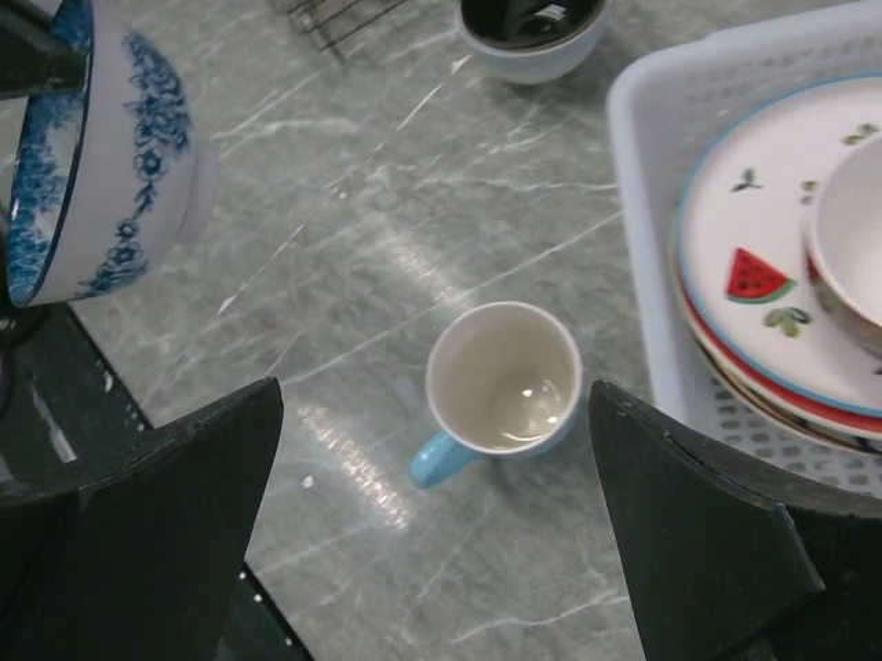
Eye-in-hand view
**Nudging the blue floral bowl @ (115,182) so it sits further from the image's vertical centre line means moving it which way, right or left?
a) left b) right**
a) left

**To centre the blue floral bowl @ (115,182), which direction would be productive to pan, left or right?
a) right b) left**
b) left

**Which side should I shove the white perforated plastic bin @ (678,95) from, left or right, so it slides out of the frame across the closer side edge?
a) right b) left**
b) left

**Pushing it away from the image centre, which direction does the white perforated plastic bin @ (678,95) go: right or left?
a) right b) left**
a) right

